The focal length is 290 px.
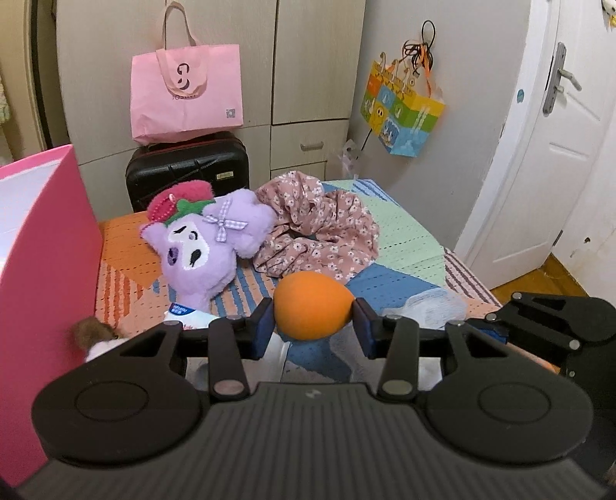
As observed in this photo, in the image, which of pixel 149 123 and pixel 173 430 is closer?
pixel 173 430

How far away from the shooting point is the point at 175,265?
0.19 meters

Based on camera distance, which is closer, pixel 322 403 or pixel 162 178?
pixel 322 403

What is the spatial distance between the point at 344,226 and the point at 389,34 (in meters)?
0.91

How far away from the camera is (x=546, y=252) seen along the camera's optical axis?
1.13 meters

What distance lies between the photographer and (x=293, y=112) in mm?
958

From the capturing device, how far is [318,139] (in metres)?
1.09

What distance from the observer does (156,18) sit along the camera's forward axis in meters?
0.53

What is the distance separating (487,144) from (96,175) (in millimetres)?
1129

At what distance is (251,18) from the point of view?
0.67 m

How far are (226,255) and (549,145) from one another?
930mm

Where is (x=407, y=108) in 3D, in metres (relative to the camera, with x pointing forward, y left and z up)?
(0.659, -0.249, 0.332)

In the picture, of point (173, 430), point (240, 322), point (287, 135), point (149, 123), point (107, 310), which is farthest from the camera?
point (287, 135)

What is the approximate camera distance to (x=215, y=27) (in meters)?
0.64

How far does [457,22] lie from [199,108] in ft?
2.40

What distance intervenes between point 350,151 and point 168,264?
99.5 centimetres

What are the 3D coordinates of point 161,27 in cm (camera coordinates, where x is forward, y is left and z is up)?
(56.0, 41.9, 58.9)

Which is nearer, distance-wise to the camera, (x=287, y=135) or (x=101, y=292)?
(x=101, y=292)

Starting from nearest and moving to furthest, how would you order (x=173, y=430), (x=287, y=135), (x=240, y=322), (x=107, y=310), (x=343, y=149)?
(x=173, y=430) < (x=240, y=322) < (x=107, y=310) < (x=287, y=135) < (x=343, y=149)

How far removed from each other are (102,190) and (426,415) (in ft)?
3.38

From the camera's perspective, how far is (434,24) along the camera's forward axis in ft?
1.94

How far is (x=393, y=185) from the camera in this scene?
958mm

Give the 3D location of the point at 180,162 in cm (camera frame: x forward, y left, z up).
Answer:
(66.8, 33.4, 19.1)
